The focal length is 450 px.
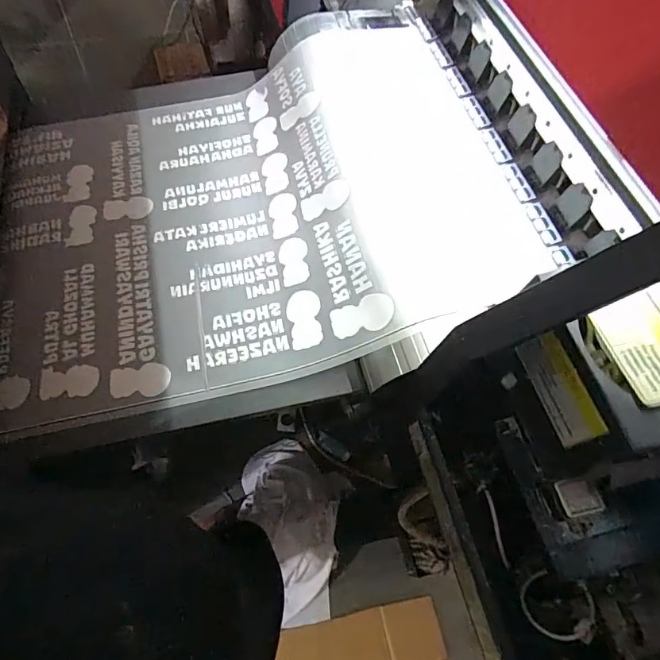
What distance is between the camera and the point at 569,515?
0.498 meters

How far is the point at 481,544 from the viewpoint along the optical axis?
592 millimetres

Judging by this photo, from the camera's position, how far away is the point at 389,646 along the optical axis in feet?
4.097

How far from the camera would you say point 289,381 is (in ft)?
1.980

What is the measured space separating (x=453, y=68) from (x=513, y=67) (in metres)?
0.136

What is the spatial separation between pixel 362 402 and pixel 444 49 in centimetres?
100.5

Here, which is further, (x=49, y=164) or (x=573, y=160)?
(x=49, y=164)

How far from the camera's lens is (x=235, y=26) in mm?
1257

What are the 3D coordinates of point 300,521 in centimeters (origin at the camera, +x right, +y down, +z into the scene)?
(-8.6, 51.7, 123.6)

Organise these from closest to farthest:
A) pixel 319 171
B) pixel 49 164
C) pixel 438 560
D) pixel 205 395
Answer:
pixel 205 395 < pixel 319 171 < pixel 49 164 < pixel 438 560

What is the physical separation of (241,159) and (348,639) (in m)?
1.251

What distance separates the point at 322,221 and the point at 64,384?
43.4cm

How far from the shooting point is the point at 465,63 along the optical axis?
791 millimetres

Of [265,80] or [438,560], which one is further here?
[438,560]

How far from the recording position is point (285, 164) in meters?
0.753

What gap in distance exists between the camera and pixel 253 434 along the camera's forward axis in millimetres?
1464

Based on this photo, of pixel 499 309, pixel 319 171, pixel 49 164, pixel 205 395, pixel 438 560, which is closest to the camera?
pixel 499 309

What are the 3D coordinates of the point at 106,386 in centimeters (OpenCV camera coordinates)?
(-30.9, 7.7, 59.6)

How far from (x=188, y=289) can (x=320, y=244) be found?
0.211m

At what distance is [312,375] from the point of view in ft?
1.977

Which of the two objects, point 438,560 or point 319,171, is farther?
point 438,560

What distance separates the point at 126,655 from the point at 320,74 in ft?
2.948

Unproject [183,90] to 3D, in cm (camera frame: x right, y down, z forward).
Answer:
(-29.7, -48.0, 86.9)
